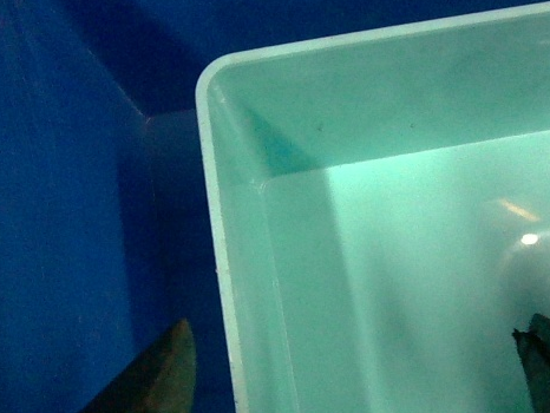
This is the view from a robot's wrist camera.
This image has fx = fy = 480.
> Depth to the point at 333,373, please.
approximately 0.221 metres
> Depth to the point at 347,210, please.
approximately 0.237 metres
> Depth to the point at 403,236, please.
approximately 0.233 metres
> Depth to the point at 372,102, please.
approximately 0.199 metres
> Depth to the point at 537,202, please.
approximately 0.232 metres
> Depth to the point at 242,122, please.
approximately 0.202 metres
